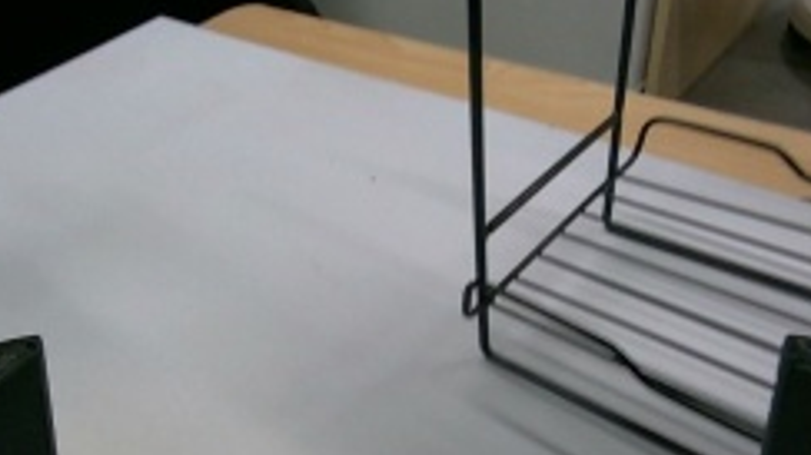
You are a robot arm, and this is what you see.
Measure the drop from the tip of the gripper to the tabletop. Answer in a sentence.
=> To bring its tips level with the tabletop, the hand must descend 150 mm.
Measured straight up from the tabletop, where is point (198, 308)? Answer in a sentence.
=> Point (198, 308) is 0 mm above the tabletop.
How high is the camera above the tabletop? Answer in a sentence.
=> The lens's height over the tabletop is 232 mm.
